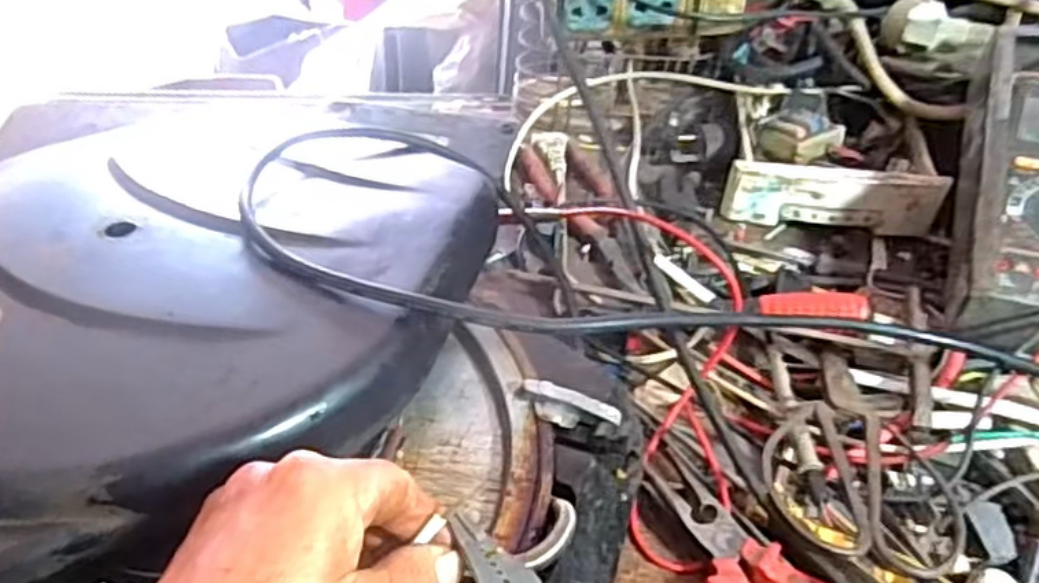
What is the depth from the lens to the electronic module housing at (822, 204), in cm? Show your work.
Opposite edges: (724, 189), (942, 206)
True size parallel to the image plane: about 14.7 cm
Size in pixels = sqrt((942 - 724)^2 + (206 - 189)^2) = 219 px
Focal length: about 850 px
Distance = focal length * true size / size in pixels = 850 * 14.7 / 219 = 57.1 cm
